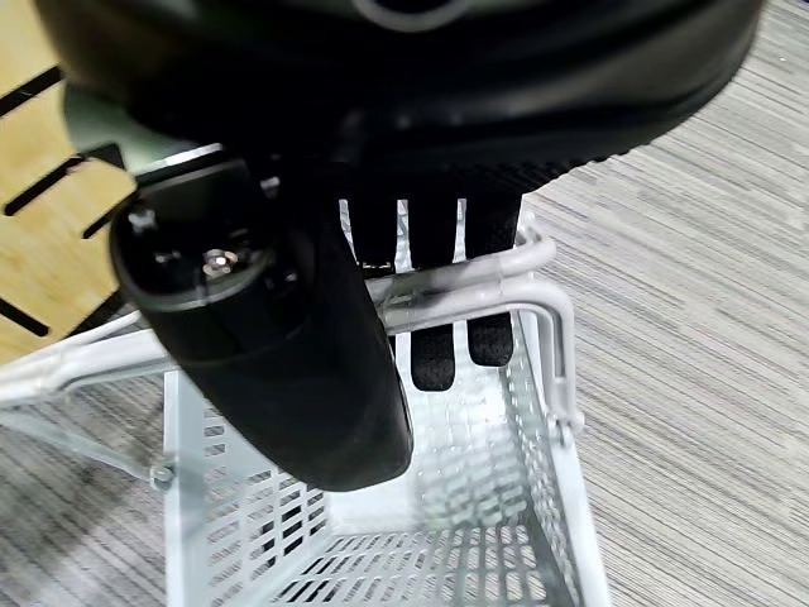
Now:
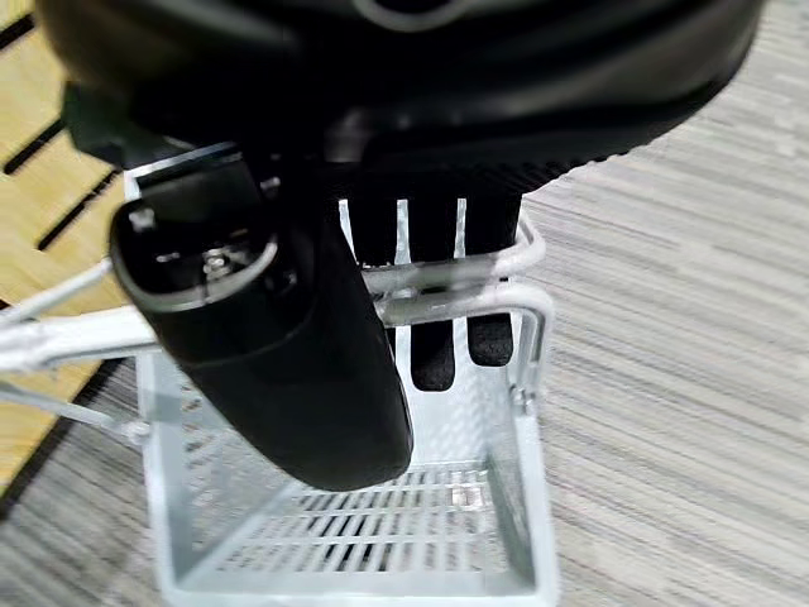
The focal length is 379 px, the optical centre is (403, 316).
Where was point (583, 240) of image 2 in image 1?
[591, 283]
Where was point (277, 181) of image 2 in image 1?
on the gripper
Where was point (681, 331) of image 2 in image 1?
[679, 393]
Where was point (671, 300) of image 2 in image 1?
[672, 359]
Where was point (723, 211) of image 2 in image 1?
[730, 275]
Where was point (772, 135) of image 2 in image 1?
[784, 206]
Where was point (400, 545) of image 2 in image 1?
out of view
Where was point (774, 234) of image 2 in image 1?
[776, 306]
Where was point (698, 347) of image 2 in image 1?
[693, 412]
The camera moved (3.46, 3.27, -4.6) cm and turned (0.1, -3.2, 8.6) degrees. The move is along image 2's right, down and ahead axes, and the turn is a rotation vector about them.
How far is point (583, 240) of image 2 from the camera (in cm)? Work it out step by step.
Match in image 1: (591, 283)
Lens distortion: small
Corrected for the turn = (591, 283) rotated by (-0.1, 3.2, -8.6) degrees = (611, 253)
Disparity in x = 611 - 583 = 28 px
Pixels from centre = 611 - 403 = 208 px
Depth = (focal length * move right - pixels from centre * move ahead) / disparity = (379 * 3.46 - 208 * (-4.6)) / 28 = (1311.34 - (-956.8)) / 28 = 2268.14 / 28 = 81.0 cm
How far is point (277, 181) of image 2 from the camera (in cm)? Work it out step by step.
Match in image 1: it moves with the camera, so can't triangulate
Depth by eye: about 5.6 cm
